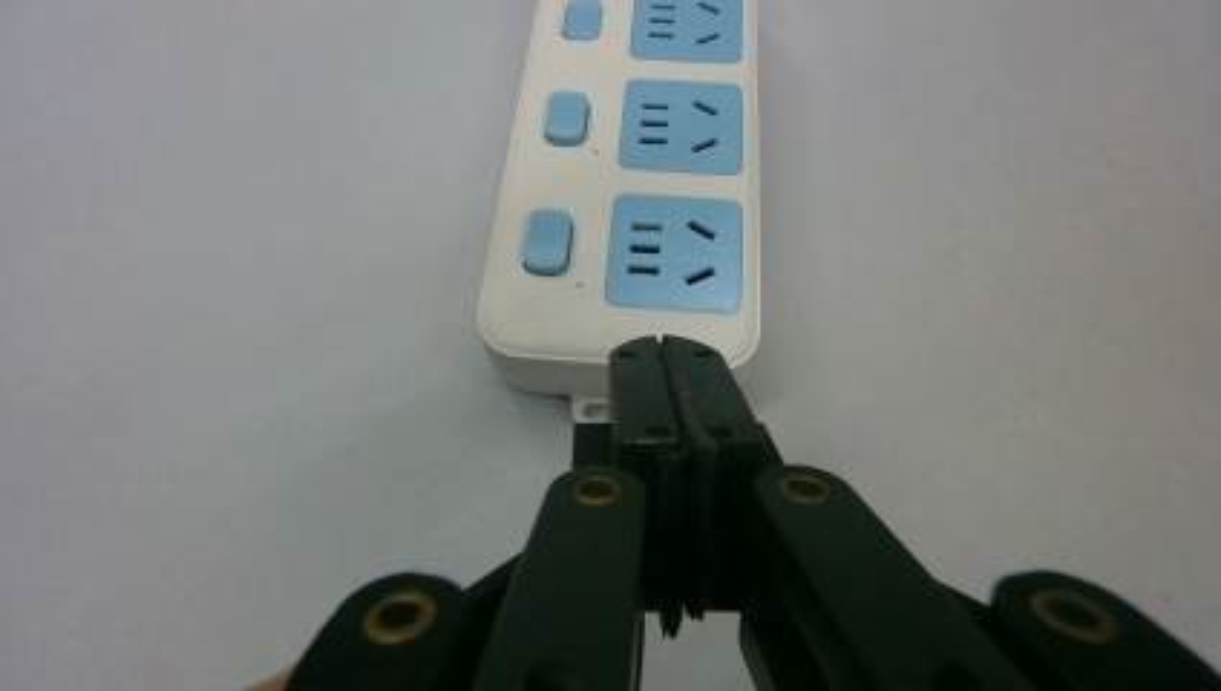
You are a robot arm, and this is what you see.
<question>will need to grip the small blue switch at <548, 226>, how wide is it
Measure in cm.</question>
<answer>approx. 1.2 cm</answer>
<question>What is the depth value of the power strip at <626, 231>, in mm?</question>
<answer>approx. 165 mm</answer>
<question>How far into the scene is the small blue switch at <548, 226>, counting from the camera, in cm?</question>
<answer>approx. 16.5 cm</answer>
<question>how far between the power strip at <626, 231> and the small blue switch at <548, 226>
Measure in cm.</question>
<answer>approx. 2.1 cm</answer>
